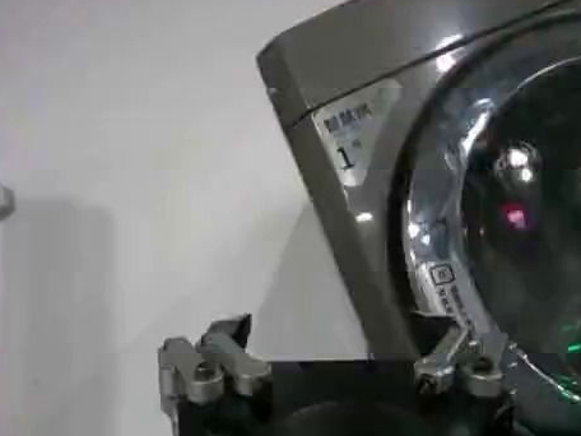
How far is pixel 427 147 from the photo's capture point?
1.723ft

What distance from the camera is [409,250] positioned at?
20.25 inches

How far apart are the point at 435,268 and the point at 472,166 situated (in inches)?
5.47

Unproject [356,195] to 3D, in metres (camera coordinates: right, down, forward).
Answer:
(0.088, -0.029, 0.554)

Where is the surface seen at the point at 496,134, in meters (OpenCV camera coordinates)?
(0.265, -0.107, 0.527)

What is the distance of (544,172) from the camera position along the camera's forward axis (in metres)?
0.548

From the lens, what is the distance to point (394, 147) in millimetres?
553

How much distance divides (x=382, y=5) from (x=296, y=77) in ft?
0.503

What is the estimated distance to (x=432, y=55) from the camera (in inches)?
21.71

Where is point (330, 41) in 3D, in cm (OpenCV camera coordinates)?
(5.7, -24.7, 59.0)

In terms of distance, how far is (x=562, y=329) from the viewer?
0.524 m

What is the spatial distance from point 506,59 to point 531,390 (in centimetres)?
40.3

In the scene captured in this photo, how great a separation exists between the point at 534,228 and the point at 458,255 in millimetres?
142

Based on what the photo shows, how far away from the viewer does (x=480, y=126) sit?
51.5cm

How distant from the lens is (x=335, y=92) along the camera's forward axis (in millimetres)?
579

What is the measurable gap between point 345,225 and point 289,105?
0.192 meters

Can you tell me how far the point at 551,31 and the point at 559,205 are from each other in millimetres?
224

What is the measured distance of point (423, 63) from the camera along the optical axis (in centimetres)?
55.4
